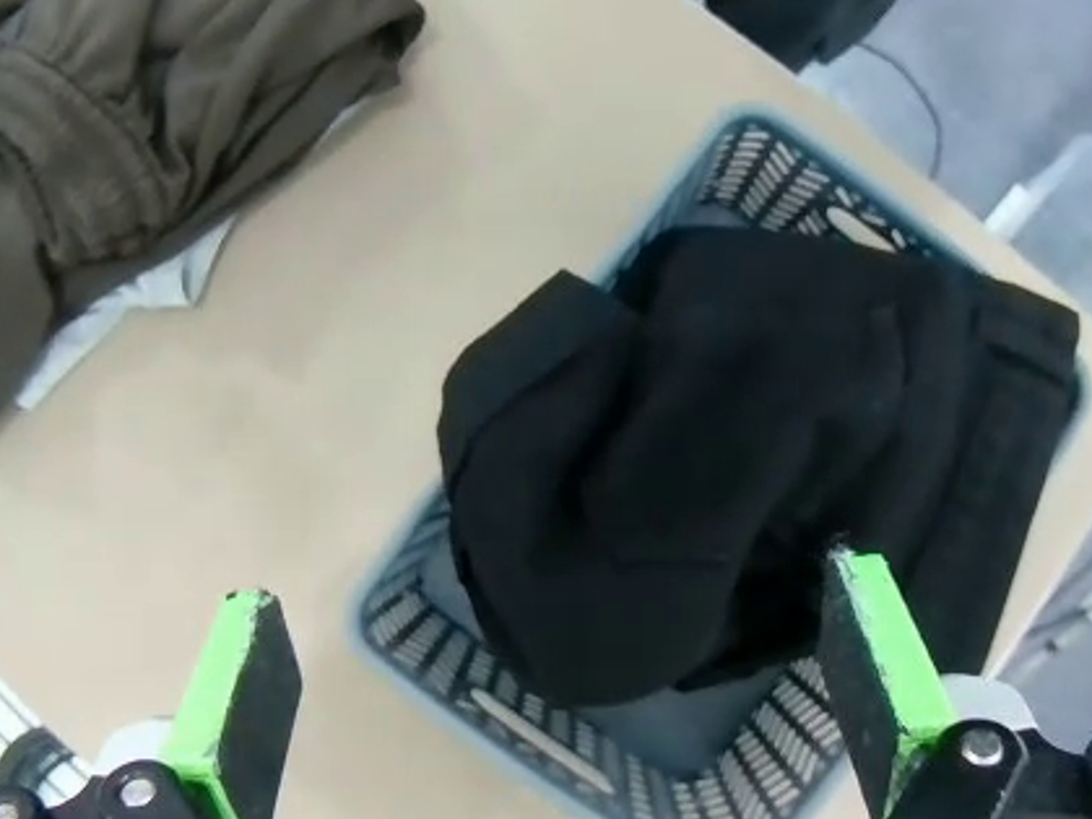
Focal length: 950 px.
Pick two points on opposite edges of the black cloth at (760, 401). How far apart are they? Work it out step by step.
True size ~ 19.5 cm
Opposite edges: (744, 229), (784, 658)
Apparent size = sqrt((784 - 744)**2 + (658 - 229)**2) = 431 px
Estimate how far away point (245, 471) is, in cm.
50.7
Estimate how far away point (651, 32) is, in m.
0.54
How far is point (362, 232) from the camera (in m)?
0.52
